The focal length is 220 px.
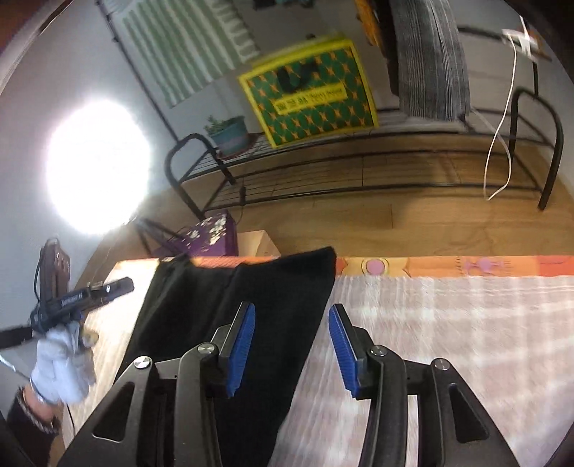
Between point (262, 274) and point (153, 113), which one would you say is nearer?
point (262, 274)

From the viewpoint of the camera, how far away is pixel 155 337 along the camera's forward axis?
221 mm

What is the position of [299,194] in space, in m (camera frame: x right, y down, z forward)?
(0.039, -0.196, 0.801)

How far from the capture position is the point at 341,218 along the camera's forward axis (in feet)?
2.31

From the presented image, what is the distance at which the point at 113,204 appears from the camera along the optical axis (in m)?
0.40

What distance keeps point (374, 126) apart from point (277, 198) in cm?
44.9

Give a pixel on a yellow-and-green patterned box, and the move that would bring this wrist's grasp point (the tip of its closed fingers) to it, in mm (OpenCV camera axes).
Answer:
(309,97), offset (53, -445, 370)

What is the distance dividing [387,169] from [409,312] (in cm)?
73.2

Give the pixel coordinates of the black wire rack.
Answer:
(359, 169)

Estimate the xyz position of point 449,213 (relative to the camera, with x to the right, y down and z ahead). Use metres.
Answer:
(0.501, -0.105, 0.552)

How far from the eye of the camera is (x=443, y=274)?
0.515 ft

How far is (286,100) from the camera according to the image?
52.0 cm

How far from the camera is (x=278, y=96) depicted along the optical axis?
51.7 centimetres

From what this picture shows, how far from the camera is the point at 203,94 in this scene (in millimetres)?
641

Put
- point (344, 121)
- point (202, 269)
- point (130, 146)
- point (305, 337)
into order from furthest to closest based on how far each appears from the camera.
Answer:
point (344, 121)
point (130, 146)
point (202, 269)
point (305, 337)

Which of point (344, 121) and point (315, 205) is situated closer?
point (344, 121)

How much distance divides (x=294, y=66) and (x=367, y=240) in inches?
21.23

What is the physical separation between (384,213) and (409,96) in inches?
15.19

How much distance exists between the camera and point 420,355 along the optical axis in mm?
125
